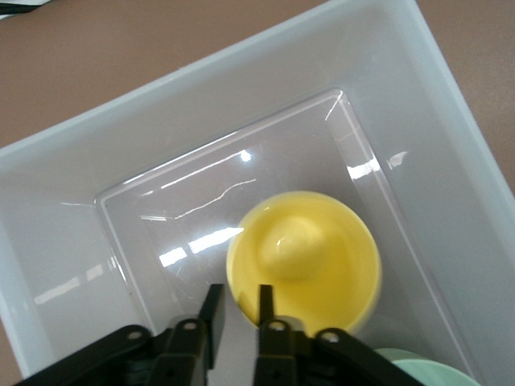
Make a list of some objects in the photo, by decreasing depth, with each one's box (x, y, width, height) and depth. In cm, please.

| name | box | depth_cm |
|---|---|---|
| mint green bowl | [376, 348, 104, 38] | 20.8 |
| yellow bowl | [227, 191, 154, 145] | 19.4 |

